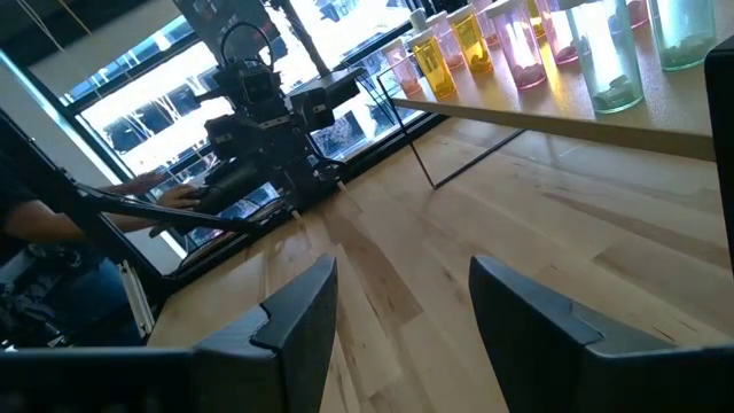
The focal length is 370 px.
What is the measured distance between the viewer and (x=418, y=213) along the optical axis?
0.507m

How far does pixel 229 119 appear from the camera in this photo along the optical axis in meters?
0.549

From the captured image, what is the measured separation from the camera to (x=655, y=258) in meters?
0.277

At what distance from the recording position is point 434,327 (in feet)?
1.067

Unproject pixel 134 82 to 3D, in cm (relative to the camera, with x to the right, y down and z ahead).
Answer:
(-184.7, -96.3, 283.4)

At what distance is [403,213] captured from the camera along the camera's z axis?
527 mm

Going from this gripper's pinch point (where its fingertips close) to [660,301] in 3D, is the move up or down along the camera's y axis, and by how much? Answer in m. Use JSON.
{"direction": "down", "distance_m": 0.045}

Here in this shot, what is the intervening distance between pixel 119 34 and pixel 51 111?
2.551 feet

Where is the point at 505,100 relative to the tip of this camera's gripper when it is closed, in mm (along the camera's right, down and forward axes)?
(85, -96, 161)

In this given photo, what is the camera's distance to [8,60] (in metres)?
2.590

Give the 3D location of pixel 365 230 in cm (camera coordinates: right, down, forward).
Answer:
(-1.3, 3.3, 54.2)

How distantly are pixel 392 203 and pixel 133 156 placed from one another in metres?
3.171

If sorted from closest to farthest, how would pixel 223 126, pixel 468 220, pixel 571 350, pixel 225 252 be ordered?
pixel 571 350, pixel 468 220, pixel 223 126, pixel 225 252

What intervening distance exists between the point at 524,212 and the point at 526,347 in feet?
1.139

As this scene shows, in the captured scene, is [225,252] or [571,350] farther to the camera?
[225,252]

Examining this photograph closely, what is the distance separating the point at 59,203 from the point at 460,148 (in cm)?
68.2

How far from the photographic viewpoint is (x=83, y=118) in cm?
282.5

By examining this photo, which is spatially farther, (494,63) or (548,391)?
(494,63)

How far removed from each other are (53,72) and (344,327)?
345.0 centimetres

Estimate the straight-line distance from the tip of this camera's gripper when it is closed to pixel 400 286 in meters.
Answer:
0.296

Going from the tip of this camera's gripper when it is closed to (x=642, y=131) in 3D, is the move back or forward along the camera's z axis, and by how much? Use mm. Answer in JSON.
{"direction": "forward", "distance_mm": 55}

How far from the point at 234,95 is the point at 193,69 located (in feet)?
9.080

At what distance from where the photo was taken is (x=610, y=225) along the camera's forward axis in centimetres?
32.5

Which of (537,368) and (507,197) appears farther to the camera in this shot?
(507,197)

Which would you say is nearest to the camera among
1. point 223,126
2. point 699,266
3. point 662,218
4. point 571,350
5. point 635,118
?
point 571,350

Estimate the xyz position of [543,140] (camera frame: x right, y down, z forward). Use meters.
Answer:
(0.230, -0.091, 0.506)

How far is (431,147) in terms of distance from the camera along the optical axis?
2.257 feet
